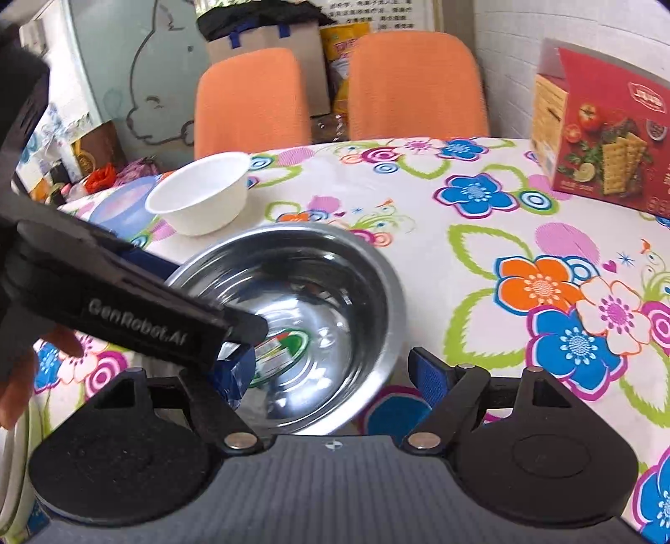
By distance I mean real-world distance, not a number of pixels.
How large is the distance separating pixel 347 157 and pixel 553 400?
0.352m

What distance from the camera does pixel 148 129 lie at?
4.314 ft

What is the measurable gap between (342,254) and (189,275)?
0.307 feet

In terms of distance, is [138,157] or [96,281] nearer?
[96,281]

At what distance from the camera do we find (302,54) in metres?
0.879

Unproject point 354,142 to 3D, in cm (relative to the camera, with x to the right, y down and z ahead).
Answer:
(2.5, -17.9, 40.1)

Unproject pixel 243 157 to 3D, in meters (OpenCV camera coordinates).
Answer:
(-0.095, -0.120, 0.297)

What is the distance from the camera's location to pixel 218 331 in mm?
99

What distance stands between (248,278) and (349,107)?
2.337 feet

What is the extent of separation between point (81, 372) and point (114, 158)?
1.629 meters

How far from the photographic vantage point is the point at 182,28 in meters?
0.948

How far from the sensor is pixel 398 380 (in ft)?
0.515

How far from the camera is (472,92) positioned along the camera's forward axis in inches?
26.34

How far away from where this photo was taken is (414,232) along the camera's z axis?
0.811 ft

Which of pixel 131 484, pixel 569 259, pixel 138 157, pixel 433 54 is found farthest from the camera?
pixel 138 157

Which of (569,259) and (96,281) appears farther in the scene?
(569,259)

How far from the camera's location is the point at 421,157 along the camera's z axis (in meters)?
0.345

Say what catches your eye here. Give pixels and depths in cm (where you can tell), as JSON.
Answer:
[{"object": "clear blue bowl", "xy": [126, 205]}, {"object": "red cracker box", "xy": [599, 138]}, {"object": "steel bowl", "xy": [327, 276], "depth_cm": 17.5}, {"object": "white bowl", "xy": [201, 197]}]
